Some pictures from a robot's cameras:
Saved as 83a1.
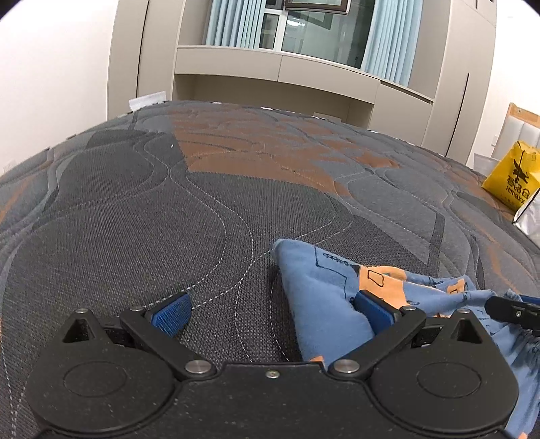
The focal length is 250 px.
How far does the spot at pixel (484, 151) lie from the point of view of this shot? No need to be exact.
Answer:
approximately 5 ft
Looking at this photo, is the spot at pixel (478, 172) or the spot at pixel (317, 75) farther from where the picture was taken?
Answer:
the spot at pixel (317, 75)
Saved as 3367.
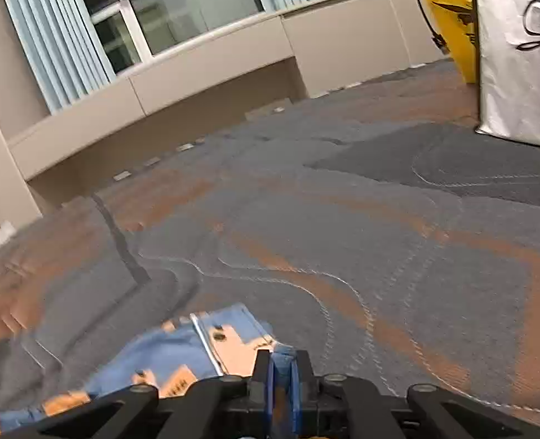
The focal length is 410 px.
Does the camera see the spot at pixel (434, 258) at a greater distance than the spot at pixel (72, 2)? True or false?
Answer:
false
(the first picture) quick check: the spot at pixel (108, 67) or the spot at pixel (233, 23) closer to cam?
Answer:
the spot at pixel (108, 67)
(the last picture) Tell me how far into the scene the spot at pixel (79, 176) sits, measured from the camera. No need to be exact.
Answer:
approximately 7 ft
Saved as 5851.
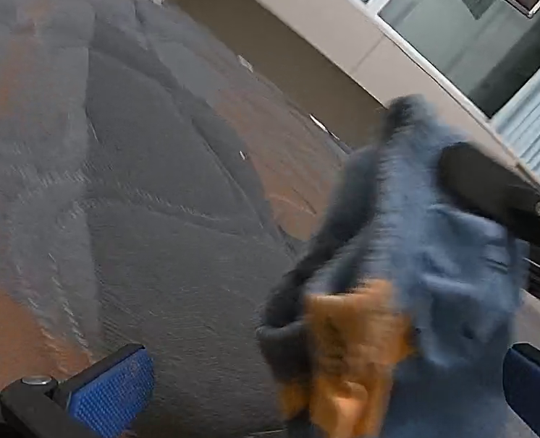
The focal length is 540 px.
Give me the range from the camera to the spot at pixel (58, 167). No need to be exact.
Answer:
approximately 1 ft
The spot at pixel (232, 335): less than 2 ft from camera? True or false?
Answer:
true
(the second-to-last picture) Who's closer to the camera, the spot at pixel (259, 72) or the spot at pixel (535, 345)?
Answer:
the spot at pixel (535, 345)
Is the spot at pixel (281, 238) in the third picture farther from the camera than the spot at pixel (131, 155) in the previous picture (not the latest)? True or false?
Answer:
false
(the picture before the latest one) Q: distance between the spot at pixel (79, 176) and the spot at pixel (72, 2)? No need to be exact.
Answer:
approximately 3 ft
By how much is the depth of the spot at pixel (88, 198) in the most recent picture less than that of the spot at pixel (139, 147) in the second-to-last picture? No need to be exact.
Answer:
6 ft
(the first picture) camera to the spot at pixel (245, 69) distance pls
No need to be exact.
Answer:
approximately 4 ft
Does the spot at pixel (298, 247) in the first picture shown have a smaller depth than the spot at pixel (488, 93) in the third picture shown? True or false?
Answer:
true
